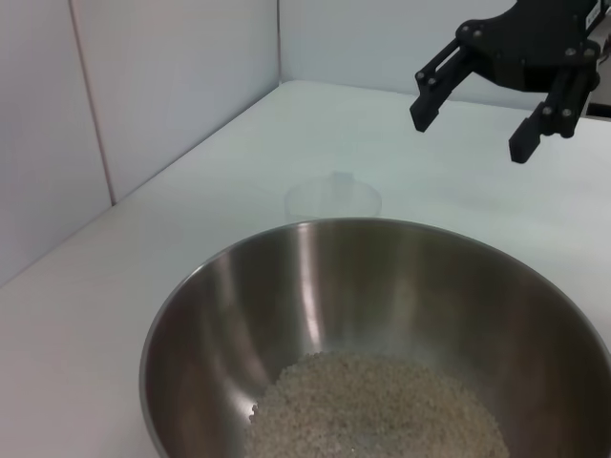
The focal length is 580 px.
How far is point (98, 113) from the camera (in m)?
0.514
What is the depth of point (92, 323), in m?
0.424
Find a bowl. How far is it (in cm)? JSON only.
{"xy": [315, 287], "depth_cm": 37.8}
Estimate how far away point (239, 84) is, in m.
0.738
